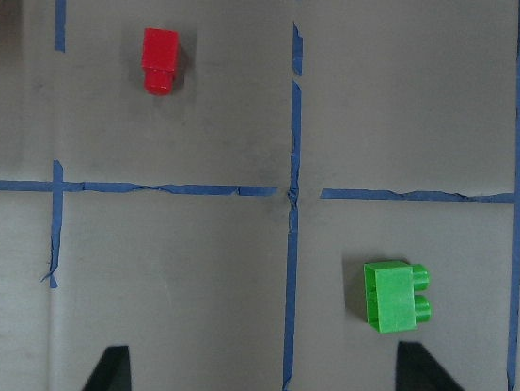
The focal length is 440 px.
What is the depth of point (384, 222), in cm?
45.4
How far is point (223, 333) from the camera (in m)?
0.450
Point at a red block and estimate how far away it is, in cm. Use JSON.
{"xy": [161, 42], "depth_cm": 40.6}
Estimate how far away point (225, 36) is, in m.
0.440
